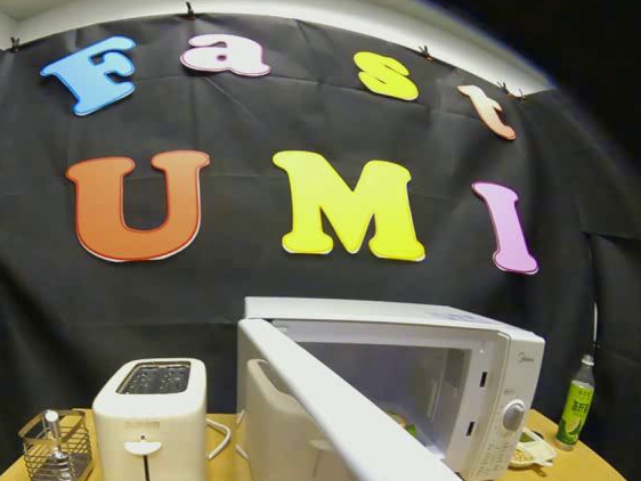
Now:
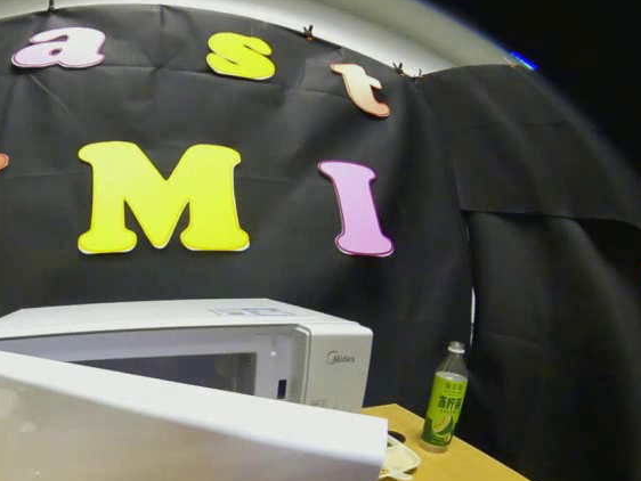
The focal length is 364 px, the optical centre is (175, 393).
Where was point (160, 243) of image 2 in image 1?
[352, 248]
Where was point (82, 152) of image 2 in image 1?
[276, 158]
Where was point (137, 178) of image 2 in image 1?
[327, 187]
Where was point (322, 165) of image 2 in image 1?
[475, 186]
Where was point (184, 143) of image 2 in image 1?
[362, 157]
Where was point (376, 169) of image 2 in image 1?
[518, 191]
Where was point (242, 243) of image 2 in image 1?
[419, 254]
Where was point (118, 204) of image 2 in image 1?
[314, 210]
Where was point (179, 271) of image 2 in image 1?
[368, 275]
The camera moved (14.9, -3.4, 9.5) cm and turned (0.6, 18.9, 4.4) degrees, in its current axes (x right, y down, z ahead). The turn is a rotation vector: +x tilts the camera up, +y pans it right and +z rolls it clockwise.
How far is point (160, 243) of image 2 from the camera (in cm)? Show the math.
Match in image 1: (352, 248)
Lens distortion: too large to triangulate
Depth ≈ 64.3 cm
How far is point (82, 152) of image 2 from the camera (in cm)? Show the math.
Match in image 1: (276, 158)
Lens distortion: too large to triangulate
Depth ≈ 55.0 cm
